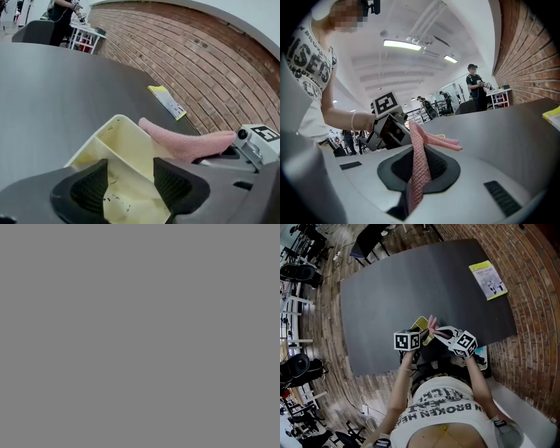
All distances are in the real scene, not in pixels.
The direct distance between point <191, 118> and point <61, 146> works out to 27 inches.
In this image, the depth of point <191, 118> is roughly 25 inches.
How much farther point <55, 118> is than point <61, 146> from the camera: 1 inch.
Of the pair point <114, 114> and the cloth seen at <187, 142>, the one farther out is point <114, 114>.
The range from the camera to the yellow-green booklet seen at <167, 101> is 23 inches.
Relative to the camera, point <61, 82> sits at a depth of 9 inches.
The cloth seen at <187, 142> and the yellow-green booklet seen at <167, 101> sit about 20 inches from each other.
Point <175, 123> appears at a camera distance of 18 inches.
